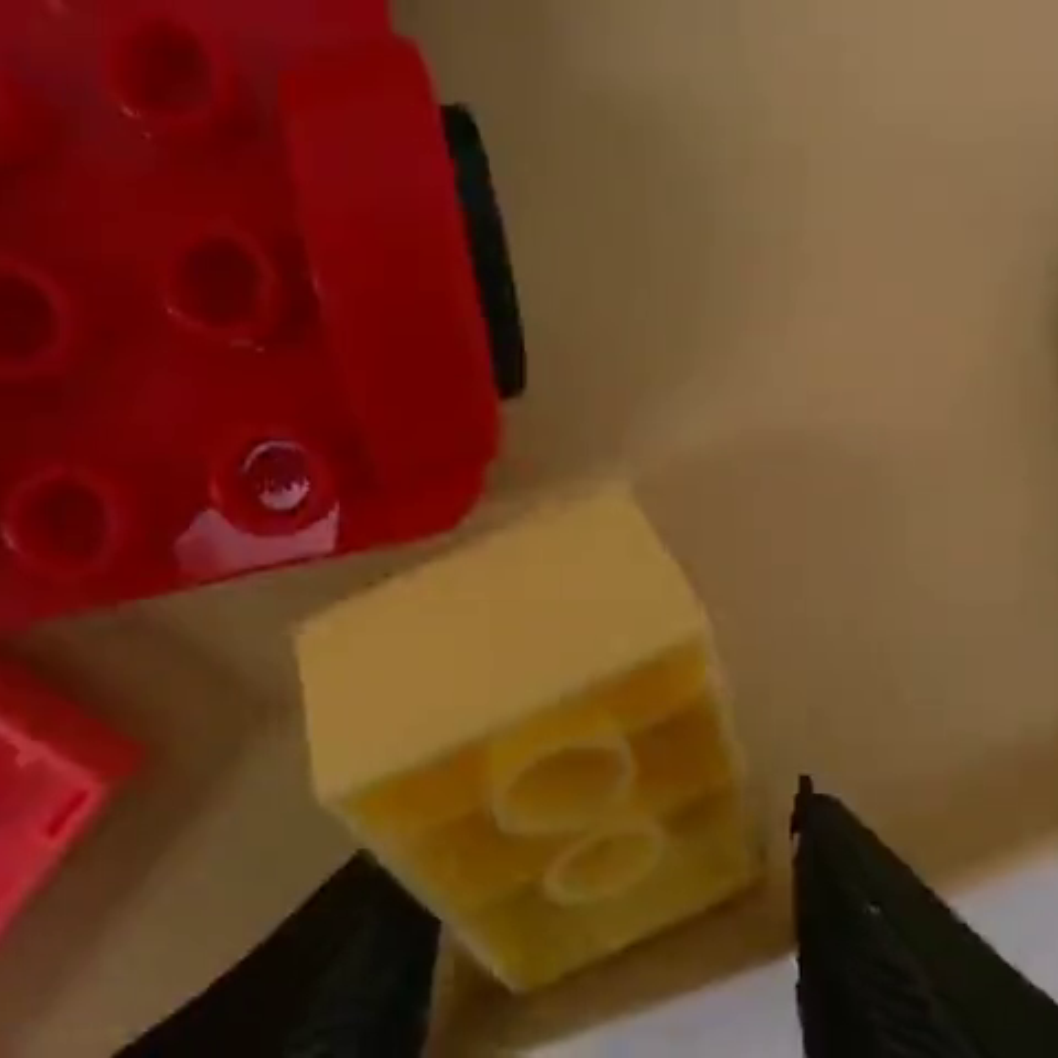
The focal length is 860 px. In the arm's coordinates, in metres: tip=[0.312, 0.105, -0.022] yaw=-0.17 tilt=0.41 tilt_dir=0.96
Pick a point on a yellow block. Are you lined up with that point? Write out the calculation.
Yellow block: at (510, 640)
Spot straight below the gripper: (618, 849)
Offset right in the picture: about -0.013 m
Offset up in the picture: about 0.028 m
Picture right, in the arm's axes = (cos(yaw), sin(yaw)) = (cos(-0.17), sin(-0.17)) = (0.986, -0.169)
Picture up, in the arm's axes = (-sin(yaw), cos(yaw)) = (0.169, 0.986)
Move = offset right * picture right + offset up * picture up = -0.013 * (0.986, -0.169) + 0.028 * (0.169, 0.986) = (-0.008, 0.030) m
Goal = tip + move = (0.312, 0.105) + (-0.008, 0.030) = (0.304, 0.135) m
Length of the move = sqrt((-0.008)^2 + 0.030^2) = 0.031 m
Lined up (within 0.02 m)? 0.031 >= 0.02, so no
